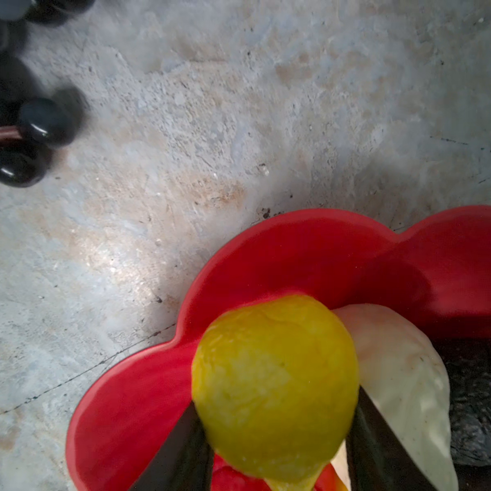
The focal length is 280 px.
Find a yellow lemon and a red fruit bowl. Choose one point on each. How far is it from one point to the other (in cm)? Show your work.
Yellow lemon: pixel (275, 363), depth: about 6.7 cm
Red fruit bowl: pixel (466, 273), depth: about 12.7 cm
Offset across the image: about 8.9 cm
Depth offset = 12.7 - 6.7 = 6.0 cm
Total distance = sqrt(offset across the image^2 + depth offset^2) = sqrt(8.9^2 + 6.0^2) = 10.7 cm
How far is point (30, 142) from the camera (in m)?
0.11
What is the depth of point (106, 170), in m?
0.13
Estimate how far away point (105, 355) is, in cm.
15.3
